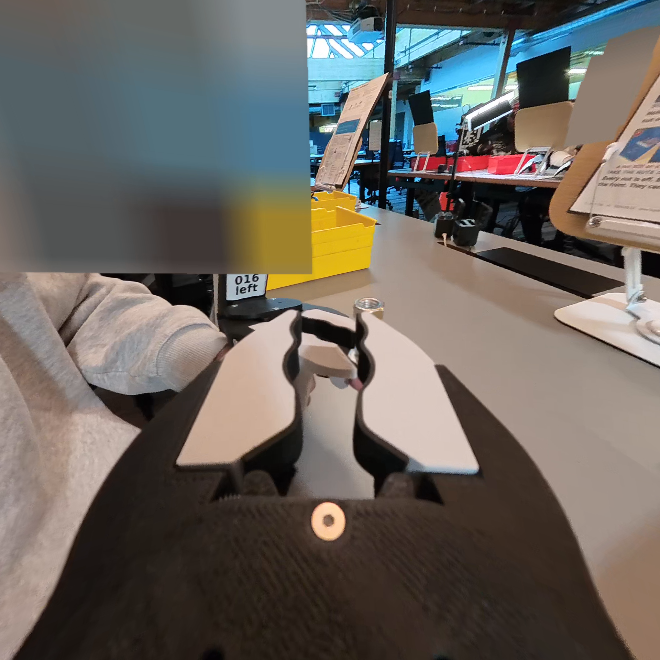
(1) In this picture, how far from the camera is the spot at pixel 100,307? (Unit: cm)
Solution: 30.9
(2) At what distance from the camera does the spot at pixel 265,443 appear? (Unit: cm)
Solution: 6.8
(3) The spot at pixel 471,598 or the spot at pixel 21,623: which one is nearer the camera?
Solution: spot at pixel 471,598
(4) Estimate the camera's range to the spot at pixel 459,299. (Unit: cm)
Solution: 47.9
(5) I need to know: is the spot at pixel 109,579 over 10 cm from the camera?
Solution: No
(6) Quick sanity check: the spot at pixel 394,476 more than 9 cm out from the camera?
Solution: No
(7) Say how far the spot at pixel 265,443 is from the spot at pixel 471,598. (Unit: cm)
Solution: 4.7
